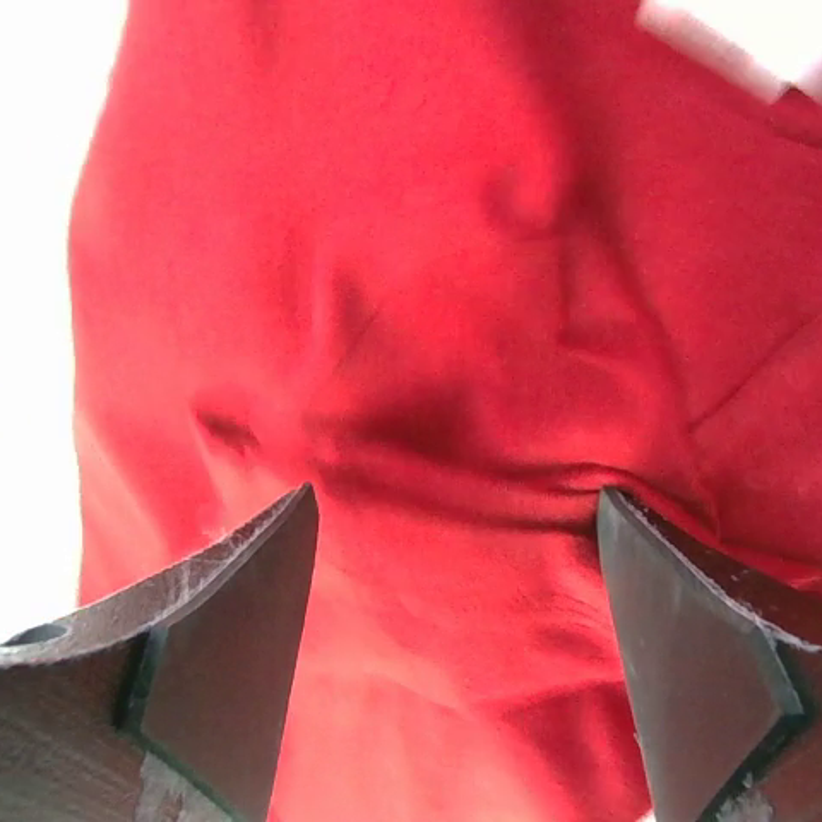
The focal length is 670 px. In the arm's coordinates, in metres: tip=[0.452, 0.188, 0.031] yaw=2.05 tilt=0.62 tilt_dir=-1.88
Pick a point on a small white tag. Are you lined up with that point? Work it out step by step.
Small white tag: at (771, 47)
Where the gripper would land if lowered vertically: (461, 501)
Offset right in the image ≈ 0.049 m
Offset up in the image ≈ 0.090 m
Image right, in the arm's axes = (cos(yaw), sin(yaw)) = (cos(2.05), sin(2.05)) = (-0.461, 0.887)
Image up, in the arm's axes = (-sin(yaw), cos(yaw)) = (-0.887, -0.461)
Move = offset right × image right + offset up × image up = 0.049 × (-0.461, 0.887) + 0.090 × (-0.887, -0.461) = (-0.102, 0.002) m
Goal = tip + move = (0.452, 0.188) + (-0.102, 0.002) = (0.350, 0.190) m
Length of the move = √((-0.102)² + 0.002²) = 0.102 m
Lined up (within 0.02 m)? 0.102 ≥ 0.02, so no
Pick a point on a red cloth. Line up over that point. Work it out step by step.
Red cloth: at (459, 264)
Where the gripper would land if lowered vertically: (461, 501)
Offset right in the image ≈ -0.005 m
Offset up in the image ≈ 0.051 m
Image right, in the arm's axes = (cos(yaw), sin(yaw)) = (cos(2.05), sin(2.05)) = (-0.461, 0.887)
Image up, in the arm's axes = (-sin(yaw), cos(yaw)) = (-0.887, -0.461)
Move = offset right × image right + offset up × image up = -0.005 × (-0.461, 0.887) + 0.051 × (-0.887, -0.461) = (-0.043, -0.028) m
Goal = tip + move = (0.452, 0.188) + (-0.043, -0.028) = (0.409, 0.160) m
Length of the move = √((-0.043)² + (-0.028)²) = 0.051 m
Already lined up (within 0.02 m)? 0.051 ≥ 0.02, so no
